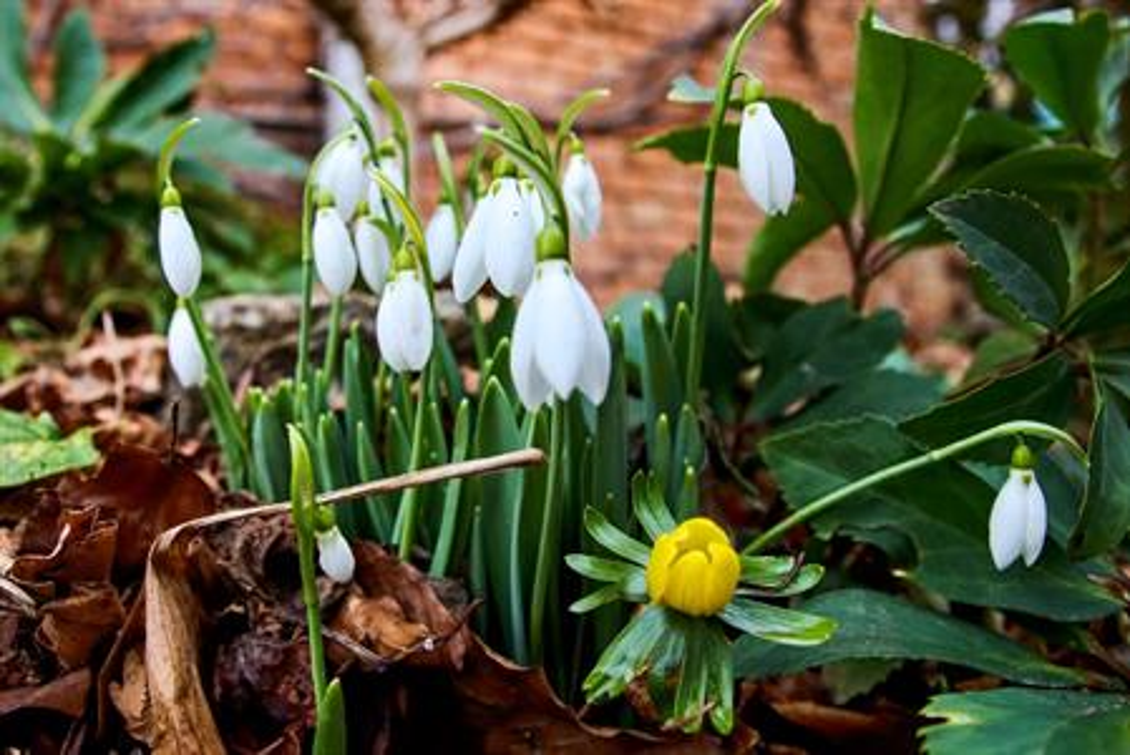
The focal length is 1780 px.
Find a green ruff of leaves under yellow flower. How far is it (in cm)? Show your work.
Position in the image: (685, 610)
Opposite edges: (585, 519), (733, 678)
Apparent span = sqrt((733 - 585)**2 + (678 - 519)**2) = 217 px
Actual span ~ 3.8 cm
Distance = focal length * actual span / apparent span = 1780 * 3.8 / 217 = 31.2 cm
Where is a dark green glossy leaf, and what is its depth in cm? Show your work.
Position in the image: (899, 643)
Opposite edges: (743, 637), (1083, 675)
Apparent span = sqrt((1083 - 743)**2 + (675 - 637)**2) = 342 px
Actual span ~ 6.6 cm
Distance = focal length * actual span / apparent span = 1780 * 6.6 / 342 = 34.4 cm
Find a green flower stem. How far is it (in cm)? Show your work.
Position in the image: (907, 469)
Opposite edges: (743, 549), (1058, 429)
Apparent span = sqrt((1058 - 743)**2 + (549 - 429)**2) = 337 px
Actual span ~ 6.3 cm
Distance = focal length * actual span / apparent span = 1780 * 6.3 / 337 = 33.3 cm
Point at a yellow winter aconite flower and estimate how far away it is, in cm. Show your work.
Position in the image: (693, 570)
Opposite edges: (680, 610), (708, 519)
Apparent span = sqrt((708 - 680)**2 + (610 - 519)**2) = 95 px
Actual span ~ 1.7 cm
Distance = focal length * actual span / apparent span = 1780 * 1.7 / 95 = 31.9 cm
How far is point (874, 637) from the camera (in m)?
0.34
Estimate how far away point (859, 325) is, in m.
0.45
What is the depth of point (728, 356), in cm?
45.1
